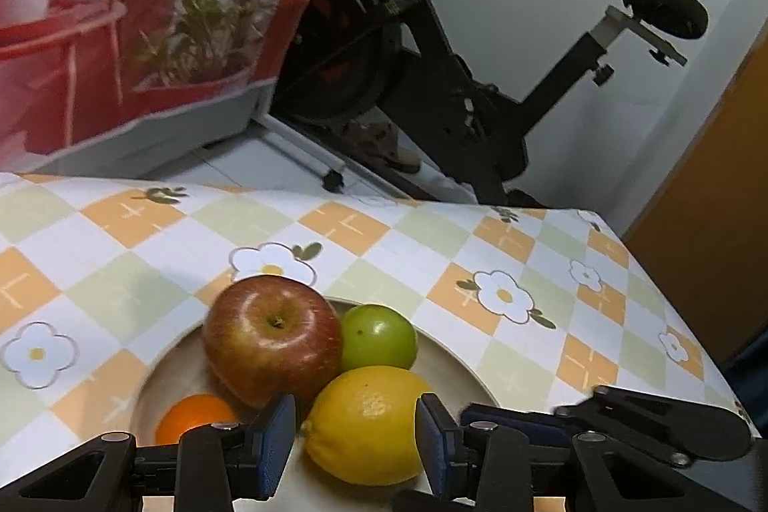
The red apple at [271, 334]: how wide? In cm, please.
I'd put it at 6.3cm.
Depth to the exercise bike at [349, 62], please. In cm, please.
Roughly 117.6cm.
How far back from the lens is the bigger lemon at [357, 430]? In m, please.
Looks like 0.201m.
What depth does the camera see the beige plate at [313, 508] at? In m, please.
The beige plate at [313, 508] sits about 0.219m away.
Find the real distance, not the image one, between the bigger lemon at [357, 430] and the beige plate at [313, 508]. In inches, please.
Estimated: 2.1in.
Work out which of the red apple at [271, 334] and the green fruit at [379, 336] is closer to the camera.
The red apple.
